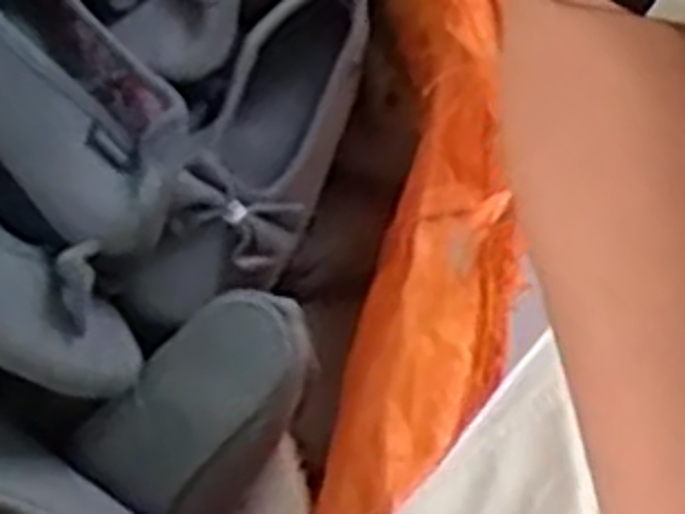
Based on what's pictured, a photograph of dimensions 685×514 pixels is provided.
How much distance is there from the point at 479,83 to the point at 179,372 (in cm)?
22.5

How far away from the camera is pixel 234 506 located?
71.3 centimetres

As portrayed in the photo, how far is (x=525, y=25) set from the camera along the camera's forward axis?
0.365 metres

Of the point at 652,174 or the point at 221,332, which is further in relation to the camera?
the point at 221,332

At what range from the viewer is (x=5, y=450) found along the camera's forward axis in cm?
67.7

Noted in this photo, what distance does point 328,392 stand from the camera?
75.6 centimetres

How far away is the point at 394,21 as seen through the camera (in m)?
0.896

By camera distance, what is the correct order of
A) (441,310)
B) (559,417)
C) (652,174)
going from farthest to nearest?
(441,310) → (559,417) → (652,174)

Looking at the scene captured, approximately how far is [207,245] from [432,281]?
12.8cm

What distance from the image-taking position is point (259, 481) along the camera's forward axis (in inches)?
28.36

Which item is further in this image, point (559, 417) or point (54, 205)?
point (54, 205)

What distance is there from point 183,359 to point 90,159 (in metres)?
0.115

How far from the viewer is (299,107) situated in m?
0.807

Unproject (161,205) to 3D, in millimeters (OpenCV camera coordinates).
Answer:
(-94, -28, 687)

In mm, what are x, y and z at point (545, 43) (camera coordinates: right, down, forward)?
(58, -61, 358)

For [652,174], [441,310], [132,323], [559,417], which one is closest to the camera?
[652,174]

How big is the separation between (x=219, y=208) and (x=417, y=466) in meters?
0.193

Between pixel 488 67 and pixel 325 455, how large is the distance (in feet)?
0.781

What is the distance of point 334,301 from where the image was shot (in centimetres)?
77.3

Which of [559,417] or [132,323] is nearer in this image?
[559,417]

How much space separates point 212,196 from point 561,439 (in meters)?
0.349

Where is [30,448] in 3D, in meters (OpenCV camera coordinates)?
(-0.155, 0.095, 0.682)

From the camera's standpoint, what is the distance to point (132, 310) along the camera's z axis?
71.7 cm
